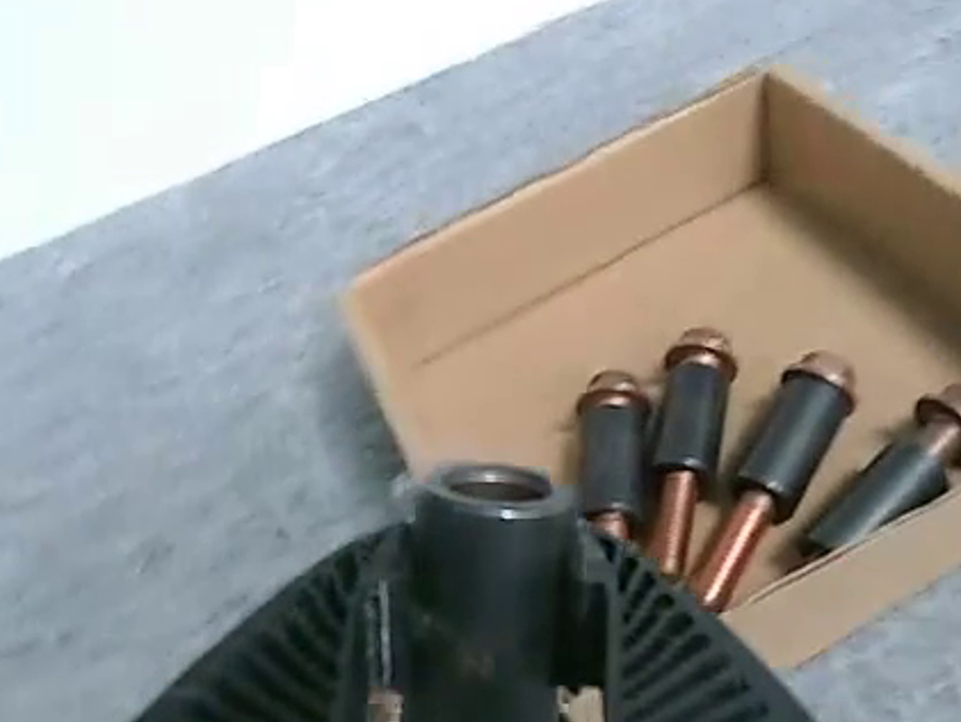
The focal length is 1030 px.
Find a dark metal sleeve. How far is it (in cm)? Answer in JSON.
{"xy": [902, 480], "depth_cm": 23.1}
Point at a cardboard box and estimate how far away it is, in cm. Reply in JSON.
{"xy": [758, 218], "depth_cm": 32.9}
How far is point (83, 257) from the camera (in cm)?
44.0
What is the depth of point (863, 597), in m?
0.22
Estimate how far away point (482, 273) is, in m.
0.32
